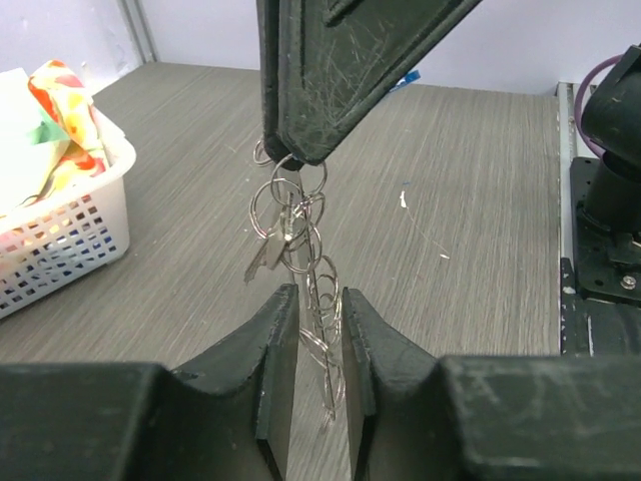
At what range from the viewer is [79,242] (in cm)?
36.7

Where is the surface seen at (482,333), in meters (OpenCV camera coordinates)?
(0.124, 0.071, 0.328)

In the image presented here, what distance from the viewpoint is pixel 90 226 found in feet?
1.191

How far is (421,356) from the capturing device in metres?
0.086

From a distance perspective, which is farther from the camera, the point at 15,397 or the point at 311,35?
the point at 311,35

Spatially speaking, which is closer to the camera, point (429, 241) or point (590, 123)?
point (590, 123)

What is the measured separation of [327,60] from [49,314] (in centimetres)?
37.0

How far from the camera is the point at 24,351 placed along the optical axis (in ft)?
1.138

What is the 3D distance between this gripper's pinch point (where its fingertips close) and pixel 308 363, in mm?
186

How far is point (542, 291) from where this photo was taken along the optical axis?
1.154 feet

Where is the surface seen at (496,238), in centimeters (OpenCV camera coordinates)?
(16.4, -0.1, 40.0)

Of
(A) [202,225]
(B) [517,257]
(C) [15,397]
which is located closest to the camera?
(C) [15,397]

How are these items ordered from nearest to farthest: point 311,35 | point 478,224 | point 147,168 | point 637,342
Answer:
1. point 311,35
2. point 637,342
3. point 478,224
4. point 147,168

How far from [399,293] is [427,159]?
206 millimetres

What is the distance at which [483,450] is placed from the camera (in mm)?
29

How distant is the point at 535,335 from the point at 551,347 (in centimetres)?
1.4

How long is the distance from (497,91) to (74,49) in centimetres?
66.5

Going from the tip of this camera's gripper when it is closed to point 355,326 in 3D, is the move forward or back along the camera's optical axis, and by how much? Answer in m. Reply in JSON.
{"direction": "back", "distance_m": 0.047}

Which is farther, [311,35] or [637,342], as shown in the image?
[637,342]

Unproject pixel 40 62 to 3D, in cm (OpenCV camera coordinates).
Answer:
(-42.3, -26.9, 65.5)

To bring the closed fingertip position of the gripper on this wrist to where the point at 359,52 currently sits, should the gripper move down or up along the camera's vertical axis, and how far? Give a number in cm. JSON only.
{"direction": "up", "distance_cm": 6.8}

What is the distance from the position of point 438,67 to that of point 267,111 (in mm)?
594

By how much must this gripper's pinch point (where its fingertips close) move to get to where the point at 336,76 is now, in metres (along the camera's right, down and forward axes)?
(0.004, -0.061, -0.038)

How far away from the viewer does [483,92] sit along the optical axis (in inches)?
24.29

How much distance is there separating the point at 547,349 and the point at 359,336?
0.903 ft

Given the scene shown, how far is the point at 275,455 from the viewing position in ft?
0.244

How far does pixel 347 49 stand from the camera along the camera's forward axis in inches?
4.39
